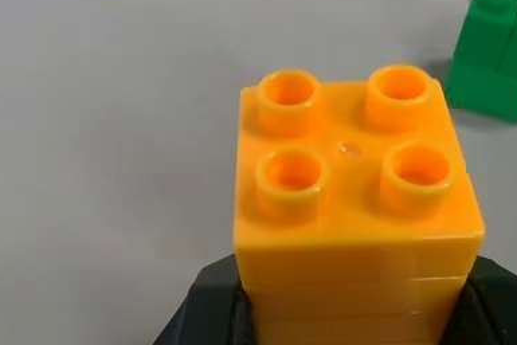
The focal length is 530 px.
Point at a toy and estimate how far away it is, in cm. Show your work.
Pixel: (361, 230)
Edges: (236, 220), (479, 211)
Span in pixels = √((479 − 236)² + (220 − 211)²) = 243 px
Physical span ≈ 3.2 cm
Depth = focal length × physical span / span in pixels = 530 × 3.2 / 243 = 7.0 cm
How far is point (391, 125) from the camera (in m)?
0.079
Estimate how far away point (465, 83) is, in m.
0.183
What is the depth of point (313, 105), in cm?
7.8
